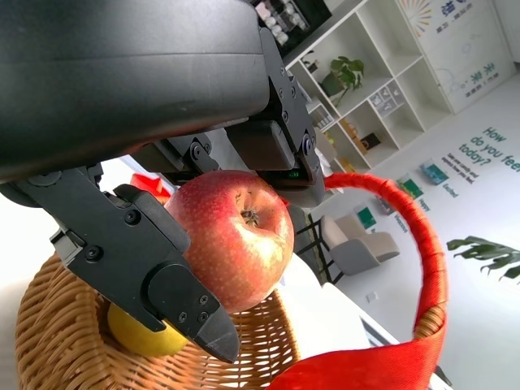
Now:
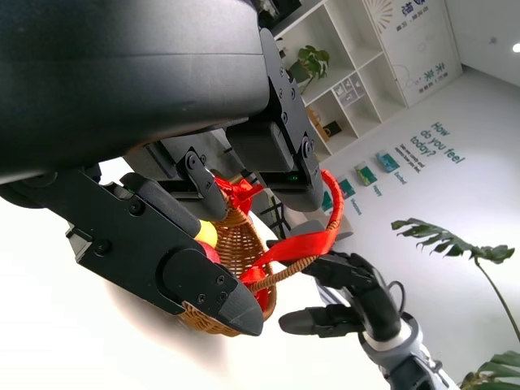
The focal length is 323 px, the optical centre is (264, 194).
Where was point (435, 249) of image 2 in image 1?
[506, 274]
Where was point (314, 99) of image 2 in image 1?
[349, 111]
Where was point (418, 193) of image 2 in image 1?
[473, 207]
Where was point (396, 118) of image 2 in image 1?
[440, 125]
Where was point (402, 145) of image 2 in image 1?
[450, 155]
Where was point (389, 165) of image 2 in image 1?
[436, 177]
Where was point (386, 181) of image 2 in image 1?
[434, 194]
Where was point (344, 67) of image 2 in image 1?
[381, 75]
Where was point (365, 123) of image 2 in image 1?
[406, 133]
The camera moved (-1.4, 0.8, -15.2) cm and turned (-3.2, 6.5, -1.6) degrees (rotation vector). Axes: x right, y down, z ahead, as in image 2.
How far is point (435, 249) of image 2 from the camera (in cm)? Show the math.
In image 1: (506, 274)
Lens distortion: small
Without the rotation = (506, 274) rotated by (3.2, -6.5, 1.6) degrees = (449, 256)
Shift in x = 449 - 435 = 14 px
Pixels from centre = 449 - 264 = 185 px
Depth = (focal length * move right - pixels from centre * move ahead) / shift = (323 * (-1.4) - 185 * (-15.2)) / 14 = (-452.2 - (-2812)) / 14 = 2359.8 / 14 = 168.6 cm
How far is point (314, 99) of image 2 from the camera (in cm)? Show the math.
In image 1: (349, 111)
Lens distortion: small
Without the rotation = (349, 111) rotated by (3.2, -6.5, 1.6) degrees = (314, 96)
Shift in y = 96 - 99 = -3 px, too small to triangulate
Depth by eye ≈ 376.6 cm
